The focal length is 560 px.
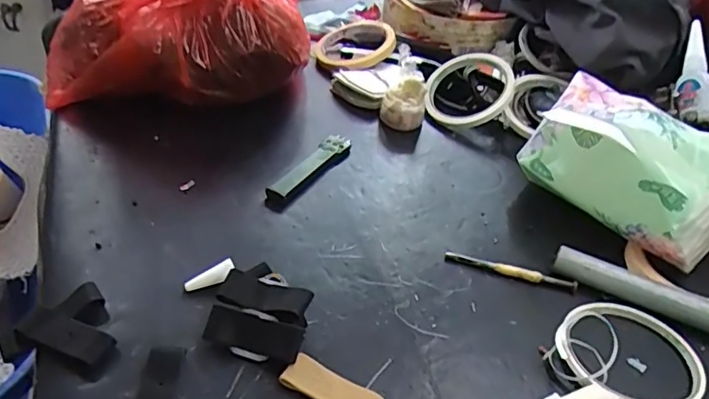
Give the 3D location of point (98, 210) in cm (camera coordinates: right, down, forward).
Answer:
(-19.7, 0.9, 42.7)

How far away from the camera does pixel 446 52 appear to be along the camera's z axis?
0.624m

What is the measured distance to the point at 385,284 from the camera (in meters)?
0.394

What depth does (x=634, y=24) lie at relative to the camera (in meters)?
0.495

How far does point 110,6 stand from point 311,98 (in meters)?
0.211

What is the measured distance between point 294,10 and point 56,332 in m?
0.341

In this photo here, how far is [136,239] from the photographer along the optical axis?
1.338 ft

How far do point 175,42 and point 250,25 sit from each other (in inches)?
2.65

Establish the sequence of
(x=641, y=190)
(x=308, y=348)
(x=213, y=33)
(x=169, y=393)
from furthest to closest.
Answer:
(x=213, y=33), (x=641, y=190), (x=308, y=348), (x=169, y=393)

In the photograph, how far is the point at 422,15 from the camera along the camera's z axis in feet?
2.129

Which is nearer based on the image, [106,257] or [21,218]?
[106,257]

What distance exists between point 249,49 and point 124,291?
0.797 ft

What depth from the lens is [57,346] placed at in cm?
32.2

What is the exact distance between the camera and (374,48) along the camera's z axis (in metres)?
0.643

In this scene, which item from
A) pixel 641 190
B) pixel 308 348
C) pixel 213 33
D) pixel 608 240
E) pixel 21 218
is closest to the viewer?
pixel 308 348

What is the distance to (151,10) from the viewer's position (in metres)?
0.474

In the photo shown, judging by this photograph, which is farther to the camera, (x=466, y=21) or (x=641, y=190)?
(x=466, y=21)

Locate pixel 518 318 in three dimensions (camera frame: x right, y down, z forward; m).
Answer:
(0.112, 0.082, 0.380)

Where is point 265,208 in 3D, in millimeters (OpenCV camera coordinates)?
(-72, 7, 450)

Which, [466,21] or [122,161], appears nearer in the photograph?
[122,161]

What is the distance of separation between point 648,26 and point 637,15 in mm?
15

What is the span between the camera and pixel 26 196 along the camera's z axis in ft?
2.053

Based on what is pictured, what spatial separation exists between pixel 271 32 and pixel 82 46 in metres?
0.178
